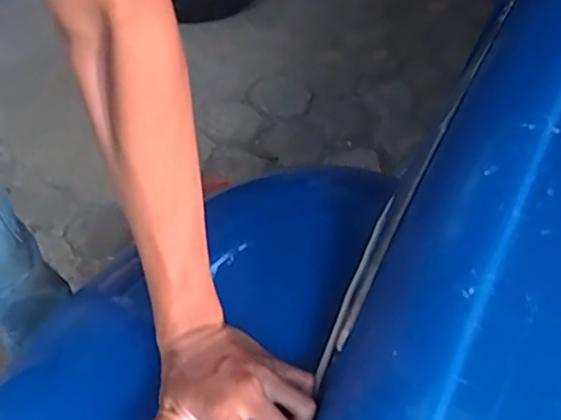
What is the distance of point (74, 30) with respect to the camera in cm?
32.6

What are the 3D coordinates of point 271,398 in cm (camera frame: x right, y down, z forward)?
(-0.7, 13.9, 40.1)

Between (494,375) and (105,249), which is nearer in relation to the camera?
(494,375)

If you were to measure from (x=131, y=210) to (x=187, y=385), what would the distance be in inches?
5.35

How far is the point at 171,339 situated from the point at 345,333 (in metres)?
0.143

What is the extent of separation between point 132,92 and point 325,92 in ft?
5.401

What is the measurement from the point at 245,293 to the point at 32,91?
1531 mm

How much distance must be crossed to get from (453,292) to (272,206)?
1.238 feet

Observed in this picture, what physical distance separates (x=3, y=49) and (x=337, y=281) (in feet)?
5.780

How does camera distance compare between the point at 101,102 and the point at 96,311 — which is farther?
the point at 96,311

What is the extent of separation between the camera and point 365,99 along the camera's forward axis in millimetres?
1895

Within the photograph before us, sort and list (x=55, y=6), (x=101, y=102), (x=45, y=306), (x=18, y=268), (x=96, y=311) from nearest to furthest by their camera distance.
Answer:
(x=55, y=6), (x=101, y=102), (x=96, y=311), (x=18, y=268), (x=45, y=306)

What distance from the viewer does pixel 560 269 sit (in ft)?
1.238

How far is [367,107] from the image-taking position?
6.063 ft

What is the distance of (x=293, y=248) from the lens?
0.697 meters

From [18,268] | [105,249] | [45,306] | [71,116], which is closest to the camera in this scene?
[18,268]

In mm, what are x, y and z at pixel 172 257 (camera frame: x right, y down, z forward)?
(-78, 35, 402)

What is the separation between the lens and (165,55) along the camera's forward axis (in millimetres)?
340

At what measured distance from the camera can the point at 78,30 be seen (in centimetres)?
32.5

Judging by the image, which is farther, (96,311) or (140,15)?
(96,311)

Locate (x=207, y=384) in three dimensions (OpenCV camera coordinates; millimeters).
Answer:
(-53, 127, 398)

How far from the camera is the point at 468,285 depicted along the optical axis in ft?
1.258

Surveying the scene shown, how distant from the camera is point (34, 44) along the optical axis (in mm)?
1964
